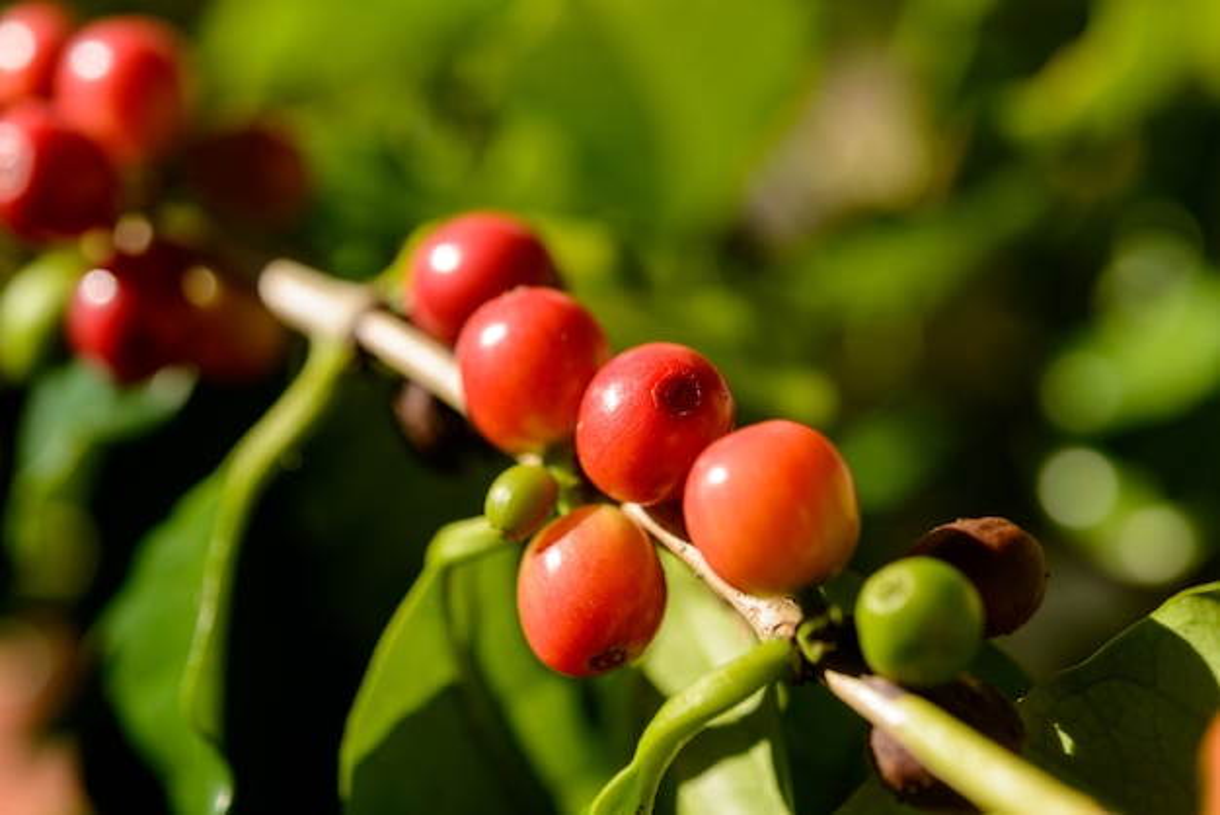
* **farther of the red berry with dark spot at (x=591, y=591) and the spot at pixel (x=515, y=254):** the spot at pixel (x=515, y=254)
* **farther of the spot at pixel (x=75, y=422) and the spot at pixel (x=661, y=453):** the spot at pixel (x=75, y=422)
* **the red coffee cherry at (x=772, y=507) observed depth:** 0.163 m
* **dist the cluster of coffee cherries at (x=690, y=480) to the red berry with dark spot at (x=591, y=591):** 0.012 m
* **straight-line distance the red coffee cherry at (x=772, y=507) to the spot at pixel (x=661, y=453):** 0.013 m
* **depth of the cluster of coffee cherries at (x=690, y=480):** 0.170 m
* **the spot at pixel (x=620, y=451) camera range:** 0.173 m
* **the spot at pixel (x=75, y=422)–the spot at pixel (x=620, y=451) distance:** 0.105 m
